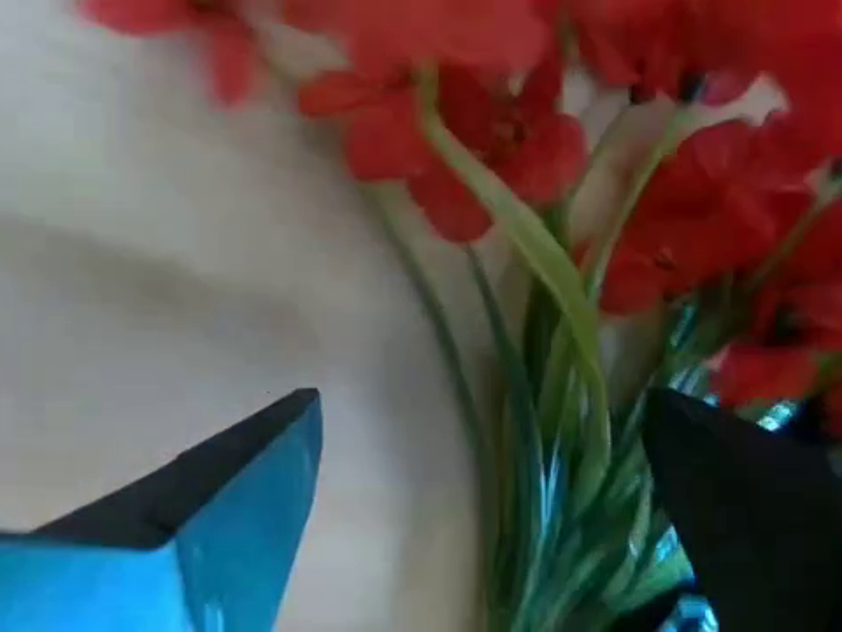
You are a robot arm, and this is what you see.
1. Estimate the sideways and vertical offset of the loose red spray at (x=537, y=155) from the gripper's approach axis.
8mm to the right; 46mm up.
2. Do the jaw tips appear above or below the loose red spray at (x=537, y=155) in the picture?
Below.
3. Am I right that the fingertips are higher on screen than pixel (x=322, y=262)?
No.
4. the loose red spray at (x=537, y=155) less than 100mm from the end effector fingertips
Yes.
